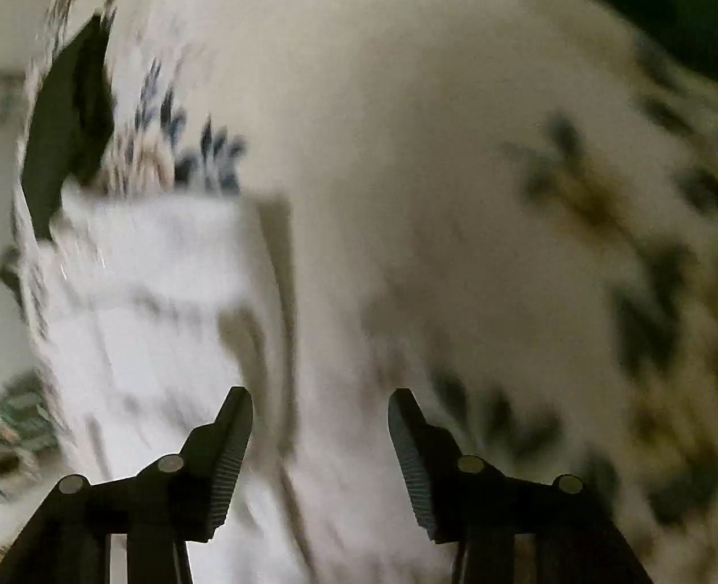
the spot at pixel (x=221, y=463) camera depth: 3 inches
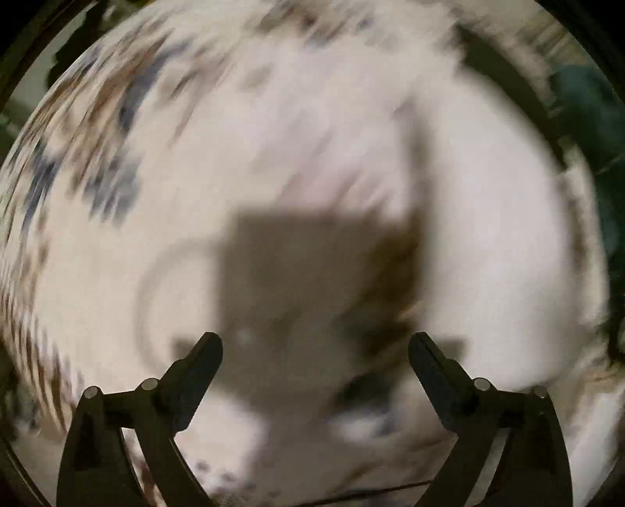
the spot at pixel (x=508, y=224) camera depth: 9 inches
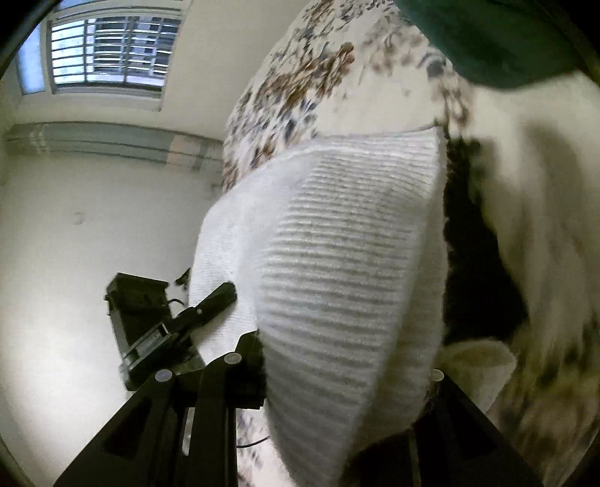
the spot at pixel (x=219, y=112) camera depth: 53 inches
